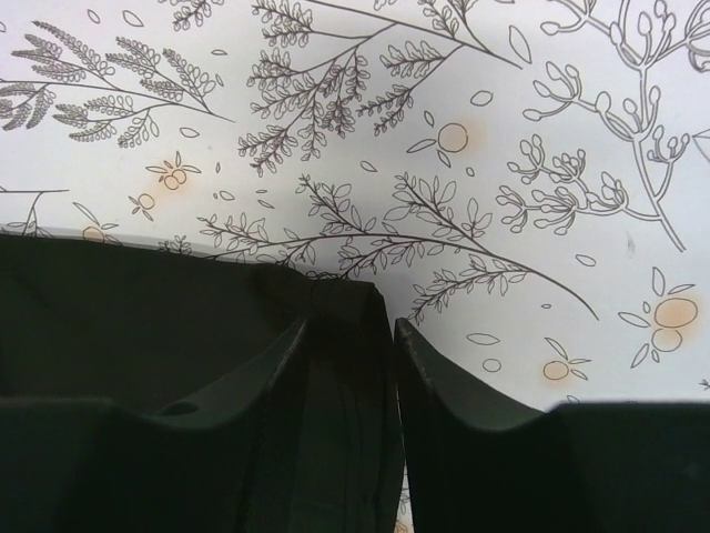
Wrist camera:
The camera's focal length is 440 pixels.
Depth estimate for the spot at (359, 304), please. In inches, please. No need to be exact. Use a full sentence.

The estimated depth of the spot at (359, 304) from the camera is 6 inches.

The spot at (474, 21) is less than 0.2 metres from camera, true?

yes

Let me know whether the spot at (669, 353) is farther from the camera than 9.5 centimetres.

yes

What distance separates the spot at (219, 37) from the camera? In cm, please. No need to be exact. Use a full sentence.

The spot at (219, 37) has a depth from the camera of 13 centimetres.

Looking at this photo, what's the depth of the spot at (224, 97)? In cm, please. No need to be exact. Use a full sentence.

Measured from the camera, the spot at (224, 97) is 14 centimetres away.

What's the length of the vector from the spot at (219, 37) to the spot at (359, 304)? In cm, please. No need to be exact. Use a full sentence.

The spot at (359, 304) lies at a distance from the spot at (219, 37) of about 10 centimetres.

